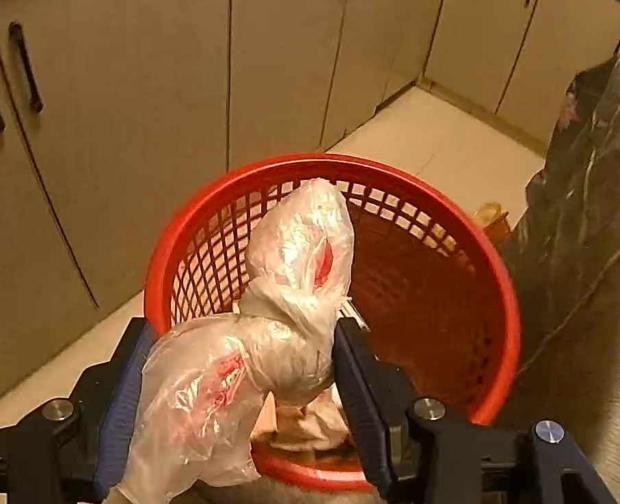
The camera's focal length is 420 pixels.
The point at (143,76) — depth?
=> Somewhere near 555 millimetres.
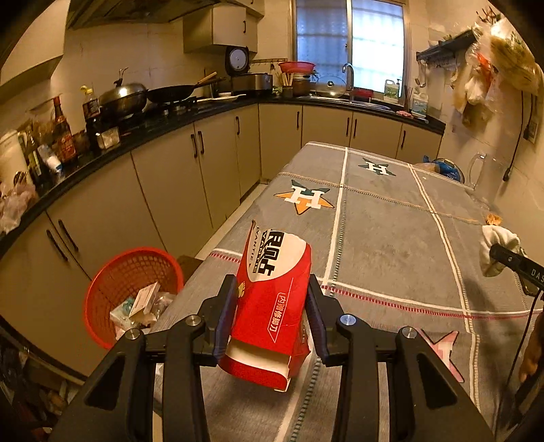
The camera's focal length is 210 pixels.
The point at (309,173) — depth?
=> Somewhere near 435 millimetres.
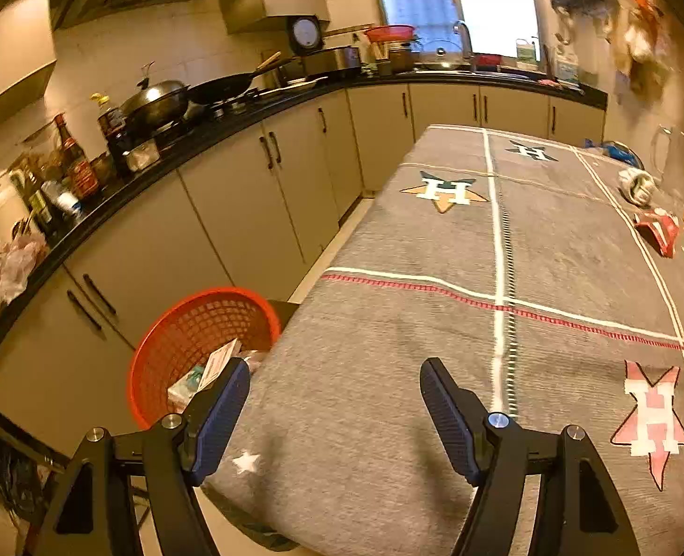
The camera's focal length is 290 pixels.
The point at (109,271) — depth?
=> Somewhere near 517 millimetres.
